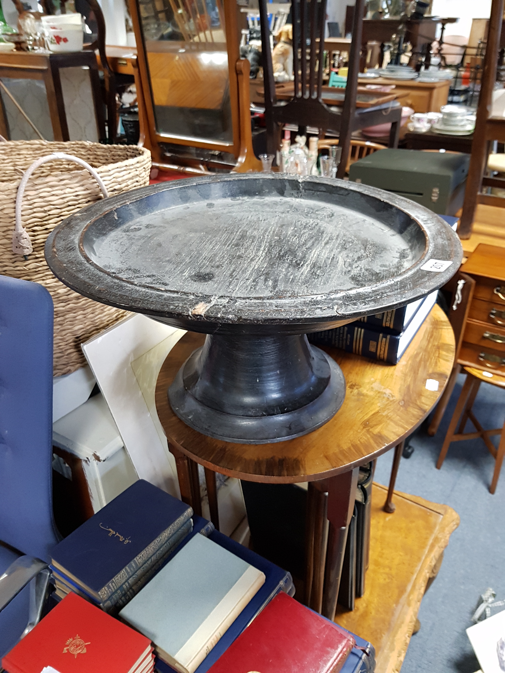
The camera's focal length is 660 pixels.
From where the picture was taken, the navy book with gilt lettering near (120, 540) is about 93.0cm away.
